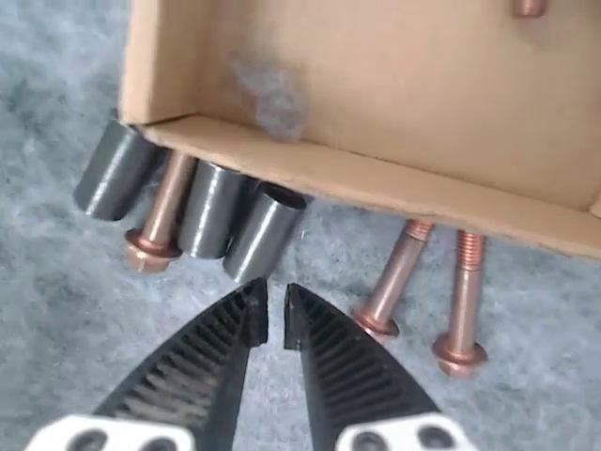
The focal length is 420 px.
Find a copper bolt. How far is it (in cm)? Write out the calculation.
Position in the image: (161, 221)
Edges: (139, 268), (193, 171)
Apparent size = √((193 - 139)² + (268 - 171)²) = 111 px
Real size ≈ 4.1 cm
Distance from the camera = focal length · real size / apparent size = 420 · 4.1 / 111 = 15.5 cm
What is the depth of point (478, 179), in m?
0.152
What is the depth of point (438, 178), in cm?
14.8
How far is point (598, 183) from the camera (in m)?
0.150
